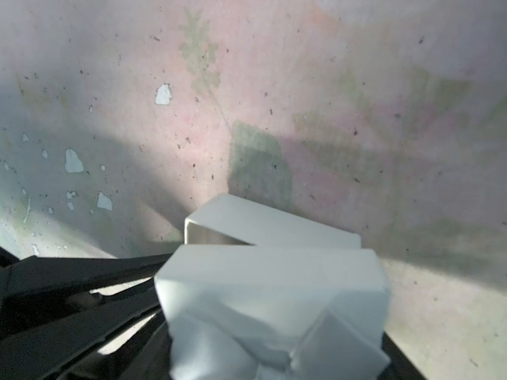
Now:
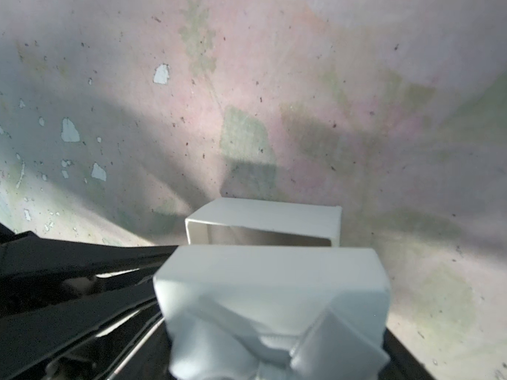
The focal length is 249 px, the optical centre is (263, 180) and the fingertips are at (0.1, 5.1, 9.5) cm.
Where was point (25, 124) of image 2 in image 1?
[30, 158]
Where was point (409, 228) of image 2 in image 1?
[451, 241]
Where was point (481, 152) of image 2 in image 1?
out of view
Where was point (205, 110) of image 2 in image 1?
[212, 128]
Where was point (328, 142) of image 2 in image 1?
[350, 151]
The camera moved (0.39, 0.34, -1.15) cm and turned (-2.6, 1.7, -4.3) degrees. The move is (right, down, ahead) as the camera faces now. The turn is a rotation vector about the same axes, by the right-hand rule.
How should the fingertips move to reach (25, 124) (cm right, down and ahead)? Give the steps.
Same point in image 1: (30, 158)
Lens distortion: small
With the camera's turn undone = (30, 158) rotated by (2.6, -1.7, 4.3) degrees = (17, 127)
Shift in x = 17 - 25 = -8 px, too small to triangulate
Depth by eye ≈ 20.4 cm
Right of the camera ≈ -19.5 cm
Down from the camera ≈ -4.3 cm
From the fingertips = (right, down, depth) - fingertips = (-19.5, -4.3, 20.4) - (0.1, 5.1, 9.5) = (-19.6, -9.4, 10.9) cm
Between the fingers? no
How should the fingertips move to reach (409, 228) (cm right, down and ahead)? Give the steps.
Same point in image 1: (451, 241)
Lens distortion: small
With the camera's turn undone = (451, 241) rotated by (2.6, -1.7, 4.3) degrees = (433, 241)
Shift in x = 433 - 409 = 24 px
Pixels from centre = 433 - 263 = 170 px
Depth = (focal length * move right - pixels from centre * move ahead) / shift = (249 * 0.39 - 170 * (-1.15)) / 24 = (97.11 - (-195.5)) / 24 = 292.61 / 24 = 12.2 cm
Right of the camera ≈ 7.1 cm
Down from the camera ≈ 2.2 cm
From the fingertips = (right, down, depth) - fingertips = (7.1, 2.2, 12.2) - (0.1, 5.1, 9.5) = (7.0, -2.9, 2.7) cm
Between the fingers? no
